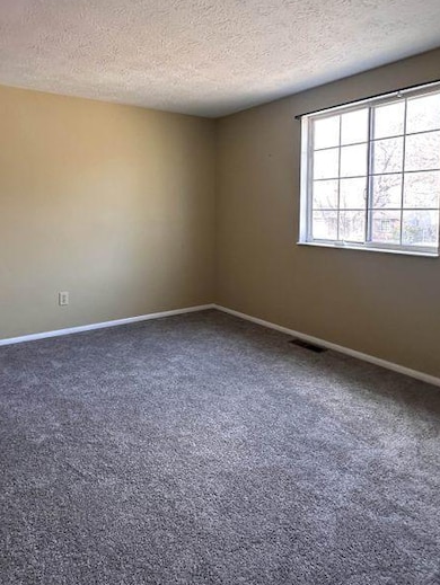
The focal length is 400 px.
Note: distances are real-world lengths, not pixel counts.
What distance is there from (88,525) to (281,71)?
3120 mm

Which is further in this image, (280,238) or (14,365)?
(280,238)

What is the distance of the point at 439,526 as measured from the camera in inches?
70.8

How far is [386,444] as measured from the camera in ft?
7.65

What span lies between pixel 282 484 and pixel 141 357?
5.66ft

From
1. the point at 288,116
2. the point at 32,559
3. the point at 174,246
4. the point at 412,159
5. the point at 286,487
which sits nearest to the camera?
the point at 32,559

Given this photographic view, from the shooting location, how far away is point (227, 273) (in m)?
4.78

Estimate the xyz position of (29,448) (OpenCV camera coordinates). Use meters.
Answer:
(-0.99, 0.78, 2.12)

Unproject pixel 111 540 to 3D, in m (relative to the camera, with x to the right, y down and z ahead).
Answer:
(-0.41, 0.89, 1.60)

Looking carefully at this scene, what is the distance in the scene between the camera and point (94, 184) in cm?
385

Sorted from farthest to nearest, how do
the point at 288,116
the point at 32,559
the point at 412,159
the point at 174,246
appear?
the point at 174,246, the point at 288,116, the point at 412,159, the point at 32,559

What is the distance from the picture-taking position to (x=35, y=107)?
3346mm

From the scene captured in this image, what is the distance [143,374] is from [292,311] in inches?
63.9

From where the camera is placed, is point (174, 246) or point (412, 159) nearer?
point (412, 159)

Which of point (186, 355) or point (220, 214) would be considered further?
point (220, 214)

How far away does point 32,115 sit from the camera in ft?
11.0

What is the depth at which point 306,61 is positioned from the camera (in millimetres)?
2813

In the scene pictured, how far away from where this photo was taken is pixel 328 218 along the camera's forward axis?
145 inches

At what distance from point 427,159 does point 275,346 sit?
6.25ft

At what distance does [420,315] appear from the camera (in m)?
3.08

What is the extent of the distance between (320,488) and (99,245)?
297 cm

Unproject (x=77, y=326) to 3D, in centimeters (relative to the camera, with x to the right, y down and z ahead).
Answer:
(-145, 31, 402)

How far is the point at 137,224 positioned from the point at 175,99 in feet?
4.46
